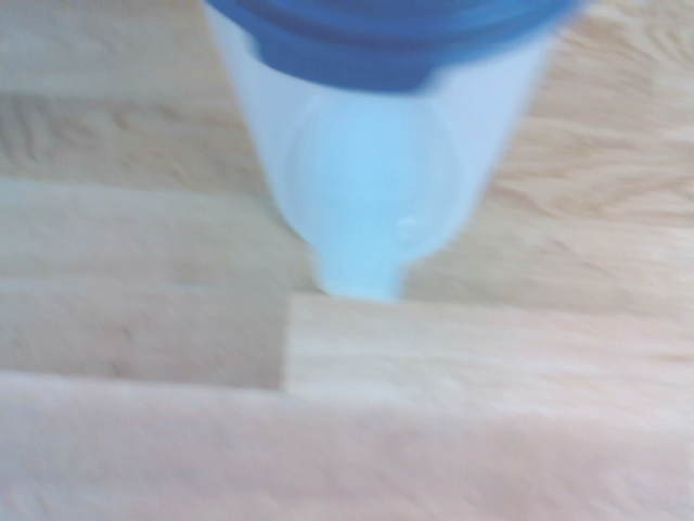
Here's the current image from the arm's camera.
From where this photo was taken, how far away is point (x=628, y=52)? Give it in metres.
That's 0.364 m.

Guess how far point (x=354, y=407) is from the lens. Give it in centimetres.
Point (x=354, y=407) sits about 31.8 cm away.

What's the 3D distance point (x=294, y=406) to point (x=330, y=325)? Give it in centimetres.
Around 4.4 cm.

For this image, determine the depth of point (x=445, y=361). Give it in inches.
Depth: 12.7 in.

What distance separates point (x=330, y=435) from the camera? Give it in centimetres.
The camera is 31.9 cm from point (x=330, y=435).

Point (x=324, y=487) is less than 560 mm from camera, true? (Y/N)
Y

